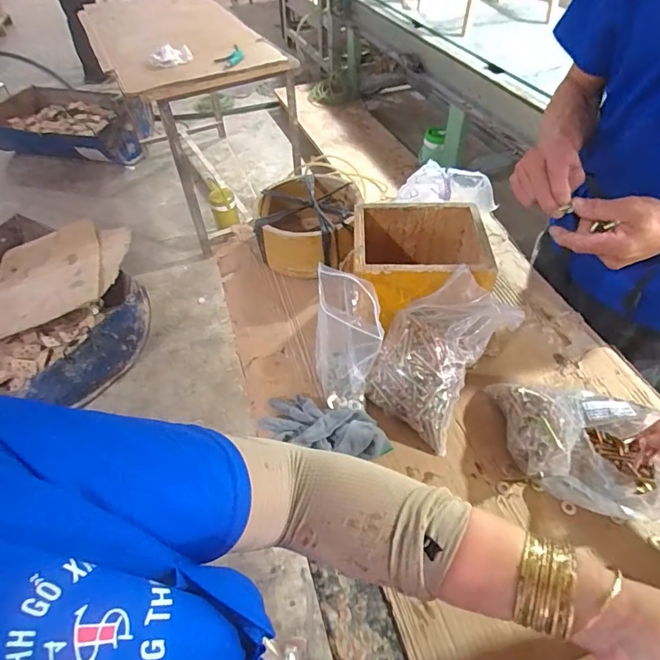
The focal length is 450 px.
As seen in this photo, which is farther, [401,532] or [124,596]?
[401,532]

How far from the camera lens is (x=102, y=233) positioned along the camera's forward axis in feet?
6.619

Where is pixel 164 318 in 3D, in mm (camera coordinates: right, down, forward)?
(-733, -51, 1994)

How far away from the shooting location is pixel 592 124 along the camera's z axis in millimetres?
752

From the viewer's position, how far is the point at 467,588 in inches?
11.07

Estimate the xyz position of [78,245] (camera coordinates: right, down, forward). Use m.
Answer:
(-1.129, -0.378, 2.021)

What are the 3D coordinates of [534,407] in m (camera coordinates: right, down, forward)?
(0.287, 0.109, 0.632)

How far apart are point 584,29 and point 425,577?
2.794ft

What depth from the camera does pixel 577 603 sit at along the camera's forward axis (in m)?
0.259

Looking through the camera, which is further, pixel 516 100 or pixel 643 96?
pixel 516 100

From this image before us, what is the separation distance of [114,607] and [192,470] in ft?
0.244

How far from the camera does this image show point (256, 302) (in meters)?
0.900

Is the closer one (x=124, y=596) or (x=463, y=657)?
(x=124, y=596)

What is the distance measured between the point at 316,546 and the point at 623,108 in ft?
2.495

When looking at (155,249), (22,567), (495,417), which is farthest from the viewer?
(155,249)

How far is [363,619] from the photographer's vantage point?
1.717ft

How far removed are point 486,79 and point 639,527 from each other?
2089 millimetres

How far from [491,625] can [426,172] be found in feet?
2.592

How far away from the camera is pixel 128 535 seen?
210mm

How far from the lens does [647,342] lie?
792 millimetres

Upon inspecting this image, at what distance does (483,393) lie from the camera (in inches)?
28.15

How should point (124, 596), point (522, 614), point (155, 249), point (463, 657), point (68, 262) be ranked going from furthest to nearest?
point (155, 249), point (68, 262), point (463, 657), point (522, 614), point (124, 596)

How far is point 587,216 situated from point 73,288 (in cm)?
186.0
